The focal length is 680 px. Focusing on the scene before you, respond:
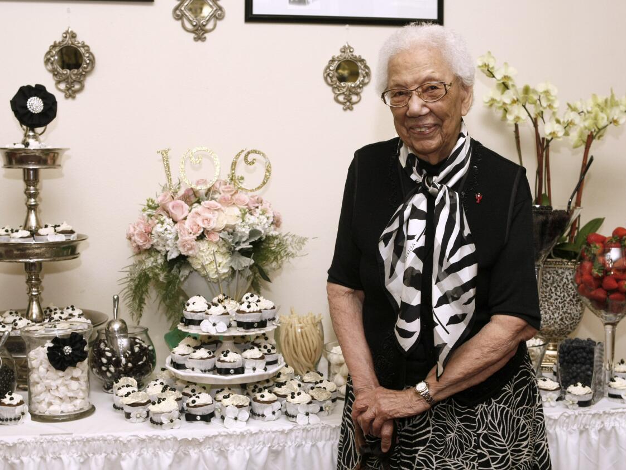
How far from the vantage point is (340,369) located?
184cm

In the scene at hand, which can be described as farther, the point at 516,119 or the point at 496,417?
the point at 516,119

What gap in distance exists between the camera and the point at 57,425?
161 cm

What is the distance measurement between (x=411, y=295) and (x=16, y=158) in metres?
1.10

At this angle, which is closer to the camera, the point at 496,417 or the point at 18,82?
the point at 496,417

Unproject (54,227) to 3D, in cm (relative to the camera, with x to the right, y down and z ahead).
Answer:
(-70, -2, 185)

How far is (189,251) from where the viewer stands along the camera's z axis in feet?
5.98

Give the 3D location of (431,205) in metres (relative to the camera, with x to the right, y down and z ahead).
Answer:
(0.25, -0.06, 1.42)

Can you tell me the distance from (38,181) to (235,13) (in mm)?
788

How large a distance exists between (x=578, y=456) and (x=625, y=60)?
1.35 m

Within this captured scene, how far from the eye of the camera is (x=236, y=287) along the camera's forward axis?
1.91 meters

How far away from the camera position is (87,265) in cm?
215

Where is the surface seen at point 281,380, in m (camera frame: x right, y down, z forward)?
(-0.08, 0.39, 1.81)

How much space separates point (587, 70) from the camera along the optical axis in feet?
7.56

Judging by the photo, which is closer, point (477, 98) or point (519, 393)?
point (519, 393)

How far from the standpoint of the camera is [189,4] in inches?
82.8

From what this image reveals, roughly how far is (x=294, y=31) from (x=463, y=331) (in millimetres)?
1215

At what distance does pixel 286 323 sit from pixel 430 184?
72cm

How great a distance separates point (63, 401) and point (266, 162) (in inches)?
37.1

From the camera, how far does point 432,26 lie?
139cm

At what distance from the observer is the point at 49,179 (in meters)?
2.12
